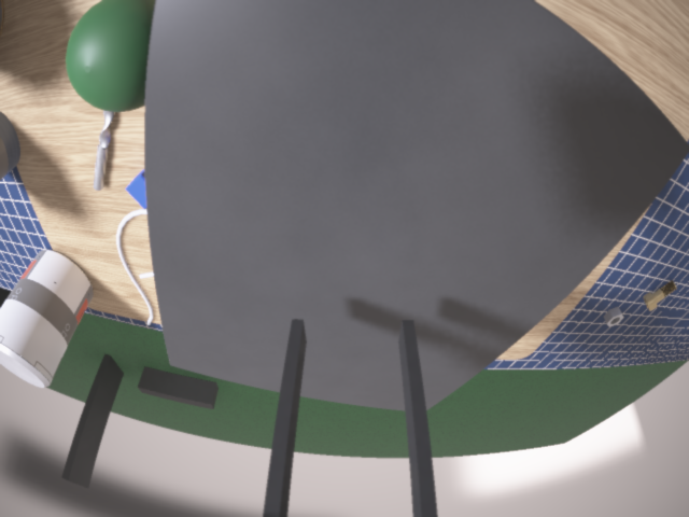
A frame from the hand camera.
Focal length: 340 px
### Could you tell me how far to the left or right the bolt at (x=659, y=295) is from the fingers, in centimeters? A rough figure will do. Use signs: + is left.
-32

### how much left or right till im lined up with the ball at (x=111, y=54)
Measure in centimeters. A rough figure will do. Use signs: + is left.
9

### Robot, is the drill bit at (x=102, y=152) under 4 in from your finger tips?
No.

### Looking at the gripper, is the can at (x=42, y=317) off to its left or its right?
left

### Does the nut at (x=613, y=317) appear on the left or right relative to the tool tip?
right

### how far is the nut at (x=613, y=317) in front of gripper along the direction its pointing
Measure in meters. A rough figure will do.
0.10

